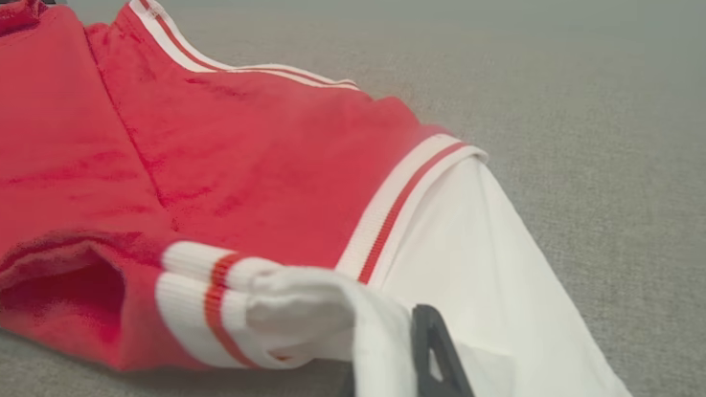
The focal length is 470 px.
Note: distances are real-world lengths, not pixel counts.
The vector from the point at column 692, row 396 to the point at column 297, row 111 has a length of 18 cm.
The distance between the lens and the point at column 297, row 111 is 21 cm.
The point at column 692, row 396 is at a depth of 11 cm.
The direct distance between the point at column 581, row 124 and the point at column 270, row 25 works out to 22 cm.
